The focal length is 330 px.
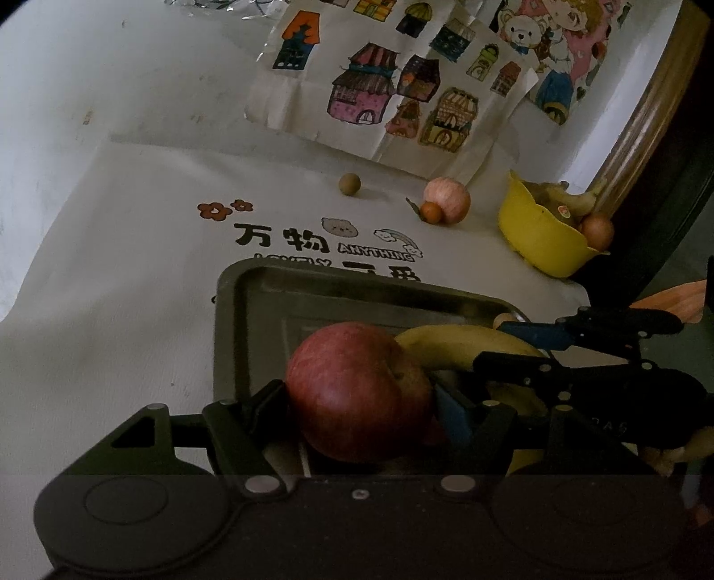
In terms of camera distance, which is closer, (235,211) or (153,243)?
(153,243)

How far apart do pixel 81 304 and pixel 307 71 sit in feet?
1.119

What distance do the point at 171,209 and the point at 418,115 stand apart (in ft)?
1.094

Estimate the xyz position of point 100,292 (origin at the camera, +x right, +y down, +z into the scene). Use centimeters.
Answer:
(-16.8, -0.9, 16.8)

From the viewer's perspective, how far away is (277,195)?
335mm

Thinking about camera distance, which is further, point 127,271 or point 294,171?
point 294,171

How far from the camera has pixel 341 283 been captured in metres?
0.254

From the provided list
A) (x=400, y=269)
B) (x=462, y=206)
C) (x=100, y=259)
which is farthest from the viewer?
(x=462, y=206)

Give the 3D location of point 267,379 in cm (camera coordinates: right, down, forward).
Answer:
(-5.2, 4.1, 18.2)

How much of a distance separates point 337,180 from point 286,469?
0.367 meters

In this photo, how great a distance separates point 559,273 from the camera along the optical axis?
0.482 m

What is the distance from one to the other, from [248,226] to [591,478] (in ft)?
0.957

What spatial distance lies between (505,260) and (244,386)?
0.419 m

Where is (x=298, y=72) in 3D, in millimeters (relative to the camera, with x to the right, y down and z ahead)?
(-72, -275, 318)

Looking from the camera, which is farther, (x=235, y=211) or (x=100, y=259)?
(x=235, y=211)

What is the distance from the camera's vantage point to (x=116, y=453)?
6.1 centimetres

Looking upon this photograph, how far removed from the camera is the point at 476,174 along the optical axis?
1.689ft

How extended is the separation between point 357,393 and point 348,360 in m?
0.015

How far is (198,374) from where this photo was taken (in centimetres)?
16.8

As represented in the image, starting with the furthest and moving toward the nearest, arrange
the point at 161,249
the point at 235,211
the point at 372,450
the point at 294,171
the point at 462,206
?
the point at 462,206, the point at 294,171, the point at 235,211, the point at 161,249, the point at 372,450

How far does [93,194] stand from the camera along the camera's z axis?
222 millimetres

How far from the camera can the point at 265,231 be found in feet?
0.927

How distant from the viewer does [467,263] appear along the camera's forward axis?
401mm
